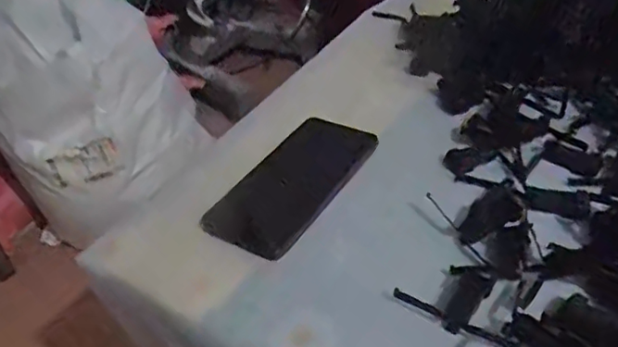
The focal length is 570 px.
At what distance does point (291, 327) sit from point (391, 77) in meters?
0.335

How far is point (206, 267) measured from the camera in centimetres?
42.2

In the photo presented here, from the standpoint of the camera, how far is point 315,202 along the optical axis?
1.564 ft

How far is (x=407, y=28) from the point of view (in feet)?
2.208

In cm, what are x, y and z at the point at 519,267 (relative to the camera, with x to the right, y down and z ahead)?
(14.7, 6.6, 40.0)

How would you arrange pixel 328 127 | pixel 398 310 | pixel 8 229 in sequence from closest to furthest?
1. pixel 398 310
2. pixel 328 127
3. pixel 8 229

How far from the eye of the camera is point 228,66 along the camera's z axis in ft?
5.427

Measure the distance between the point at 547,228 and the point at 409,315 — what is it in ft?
0.418

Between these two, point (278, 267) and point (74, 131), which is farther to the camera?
point (74, 131)

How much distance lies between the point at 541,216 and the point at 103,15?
92.3cm

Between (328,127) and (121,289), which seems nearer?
(121,289)

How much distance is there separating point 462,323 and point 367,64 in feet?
1.094

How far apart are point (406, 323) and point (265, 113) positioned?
26.6 centimetres

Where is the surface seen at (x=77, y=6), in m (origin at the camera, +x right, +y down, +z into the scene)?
(-0.431, -0.310, 1.071)

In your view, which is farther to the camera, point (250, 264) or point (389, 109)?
point (389, 109)

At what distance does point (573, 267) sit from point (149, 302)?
0.298 meters

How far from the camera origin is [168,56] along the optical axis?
4.741 feet

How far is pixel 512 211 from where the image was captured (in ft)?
1.443

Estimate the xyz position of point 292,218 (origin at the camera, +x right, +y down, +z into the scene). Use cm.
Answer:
(-1.3, 3.6, 45.8)

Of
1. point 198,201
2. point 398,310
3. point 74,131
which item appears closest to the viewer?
point 398,310

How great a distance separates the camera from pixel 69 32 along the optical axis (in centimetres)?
120.6

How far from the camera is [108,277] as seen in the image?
1.380 ft

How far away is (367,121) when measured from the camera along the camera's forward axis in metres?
0.604
